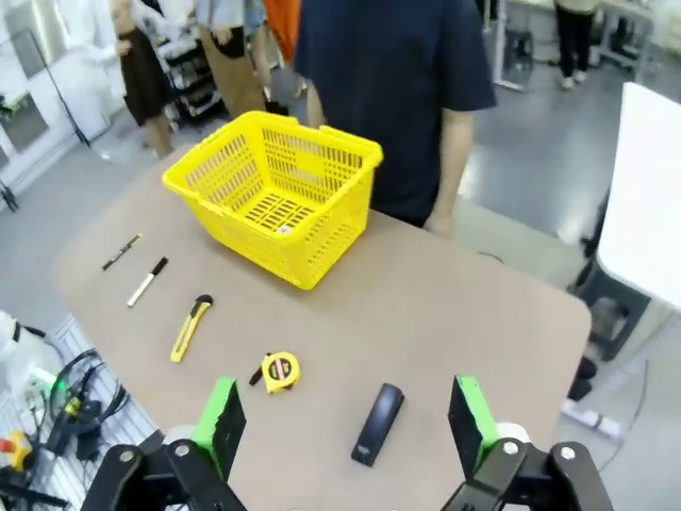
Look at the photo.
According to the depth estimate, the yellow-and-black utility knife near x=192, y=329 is 0.67 m from the camera.
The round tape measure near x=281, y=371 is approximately 0.06 m in width.
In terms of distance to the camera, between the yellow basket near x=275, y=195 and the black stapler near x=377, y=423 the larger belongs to the yellow basket.
